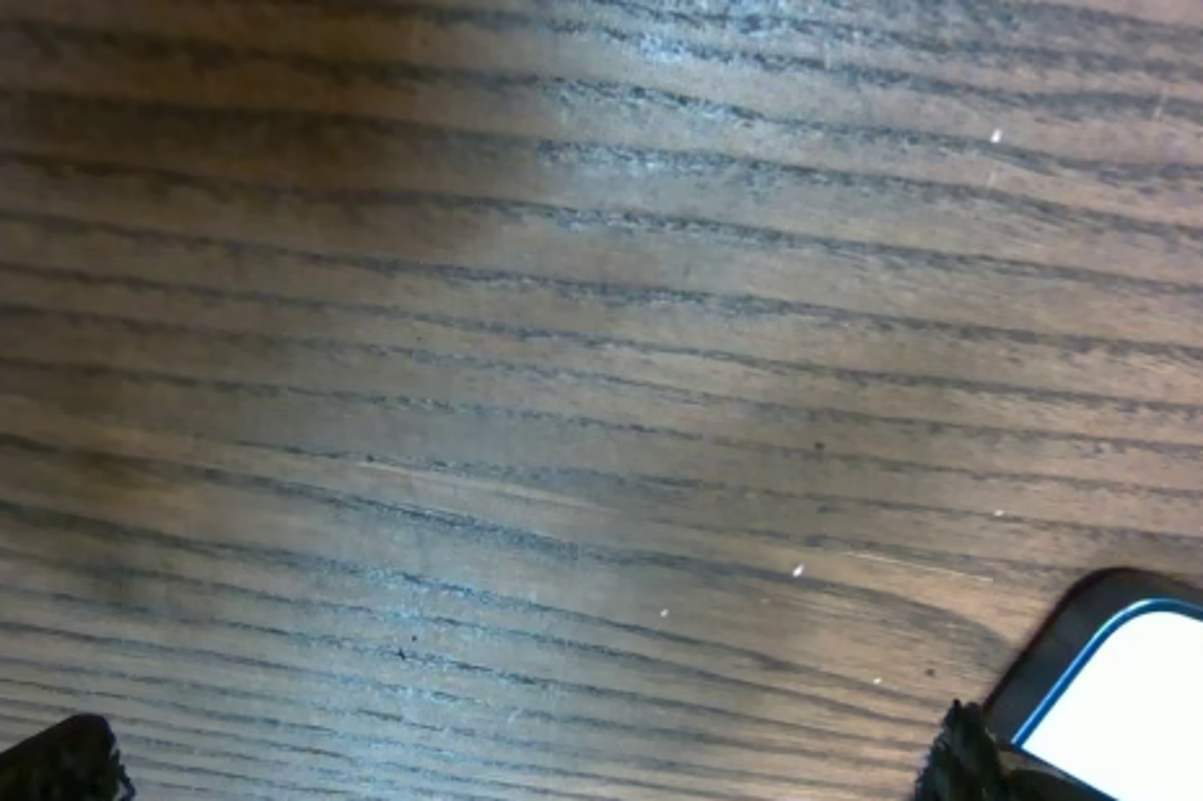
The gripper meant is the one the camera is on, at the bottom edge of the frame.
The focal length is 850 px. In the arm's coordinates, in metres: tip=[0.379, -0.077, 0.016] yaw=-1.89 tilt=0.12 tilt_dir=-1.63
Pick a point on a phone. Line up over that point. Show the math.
Phone: at (1173, 696)
Where the gripper would land: (512, 643)
Gap right in the picture ≈ 0.099 m
Gap up in the picture ≈ -0.012 m
Picture right, in the arm's axes = (cos(yaw), sin(yaw)) = (cos(-1.89), sin(-1.89)) = (-0.314, -0.949)
Picture up, in the arm's axes = (-sin(yaw), cos(yaw)) = (0.949, -0.314)
Move = gap right * picture right + gap up * picture up = 0.099 * (-0.314, -0.949) + (-0.012) * (0.949, -0.314) = (-0.042, -0.090) m
Target = tip + move = (0.379, -0.077) + (-0.042, -0.090) = (0.337, -0.167) m
Distance to move = sqrt((-0.042)^2 + (-0.090)^2) = 0.099 m
Lined up to begin with (within 0.02 m)? 0.099 >= 0.02, so no
